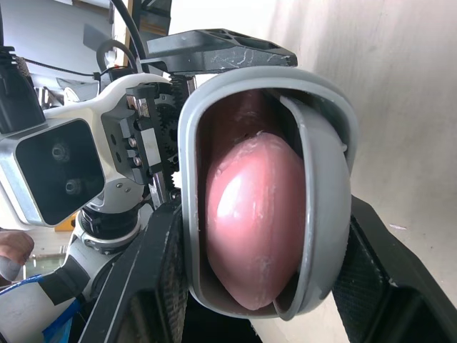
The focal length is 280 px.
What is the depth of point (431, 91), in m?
0.122
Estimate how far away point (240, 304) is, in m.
0.069
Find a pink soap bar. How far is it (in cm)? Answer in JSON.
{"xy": [254, 182], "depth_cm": 5.9}
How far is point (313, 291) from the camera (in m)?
0.064
